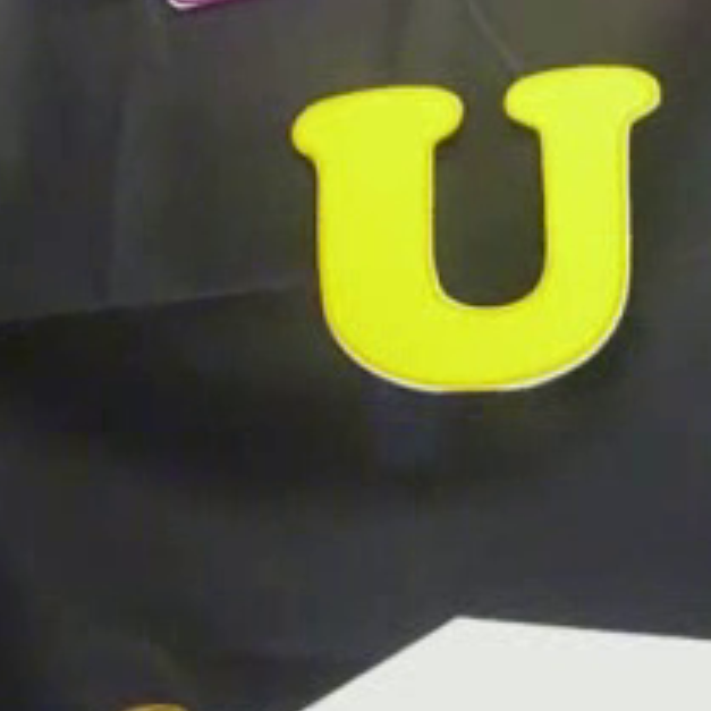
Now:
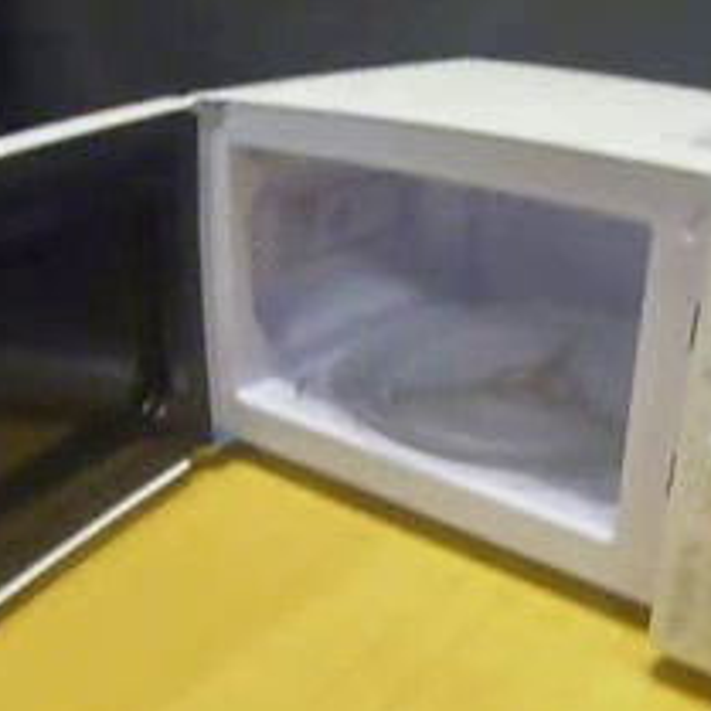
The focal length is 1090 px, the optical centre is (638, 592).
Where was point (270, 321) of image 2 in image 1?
out of view
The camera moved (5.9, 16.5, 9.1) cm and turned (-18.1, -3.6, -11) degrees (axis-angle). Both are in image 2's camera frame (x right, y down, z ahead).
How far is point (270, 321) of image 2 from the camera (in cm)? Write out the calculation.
Match in image 1: out of view, so can't triangulate
Depth by eye ≈ 58.3 cm
